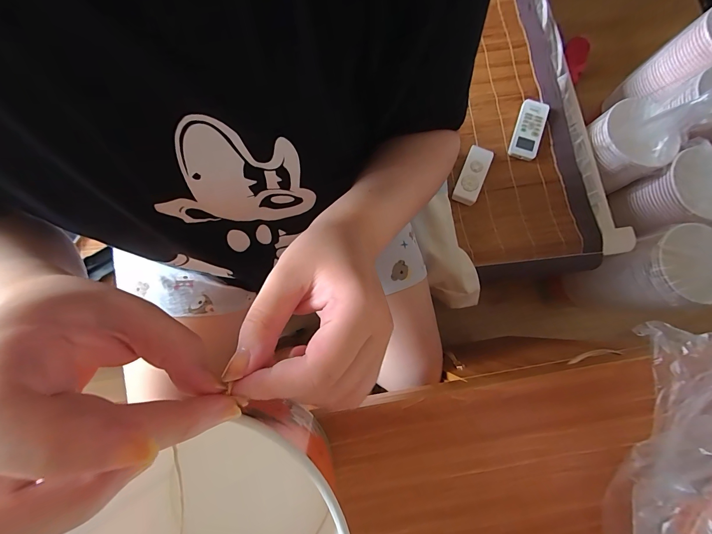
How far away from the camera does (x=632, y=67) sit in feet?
3.733

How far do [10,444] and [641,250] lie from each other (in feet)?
2.890

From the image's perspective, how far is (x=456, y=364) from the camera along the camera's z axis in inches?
21.71

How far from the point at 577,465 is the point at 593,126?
2.346 ft

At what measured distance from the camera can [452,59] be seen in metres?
0.289

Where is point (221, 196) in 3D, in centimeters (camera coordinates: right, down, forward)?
(-11.1, -5.8, 26.4)

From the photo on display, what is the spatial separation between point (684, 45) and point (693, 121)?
226mm

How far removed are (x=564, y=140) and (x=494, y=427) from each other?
2.115 feet

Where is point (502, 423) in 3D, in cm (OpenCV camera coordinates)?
(12.7, 13.6, 27.8)

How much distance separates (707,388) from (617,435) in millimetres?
80

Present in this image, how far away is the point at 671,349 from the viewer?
0.931 ft

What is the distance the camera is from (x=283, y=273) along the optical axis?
17.9 centimetres

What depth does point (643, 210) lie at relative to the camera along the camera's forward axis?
67.6cm

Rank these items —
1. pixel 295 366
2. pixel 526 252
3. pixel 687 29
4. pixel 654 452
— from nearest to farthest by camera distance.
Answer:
pixel 295 366 → pixel 654 452 → pixel 526 252 → pixel 687 29

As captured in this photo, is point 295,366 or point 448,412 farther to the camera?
point 448,412

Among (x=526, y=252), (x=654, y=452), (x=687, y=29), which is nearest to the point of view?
(x=654, y=452)

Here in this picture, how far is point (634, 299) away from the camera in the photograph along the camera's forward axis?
702 millimetres

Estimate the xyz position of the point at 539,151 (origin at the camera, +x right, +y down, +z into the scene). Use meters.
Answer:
(0.381, -0.240, 0.665)

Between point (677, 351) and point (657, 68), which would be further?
point (657, 68)

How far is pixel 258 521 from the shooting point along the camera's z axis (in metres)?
0.264

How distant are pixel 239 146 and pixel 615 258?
2.651 feet

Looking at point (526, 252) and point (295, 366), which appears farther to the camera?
point (526, 252)

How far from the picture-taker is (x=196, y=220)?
28.2cm
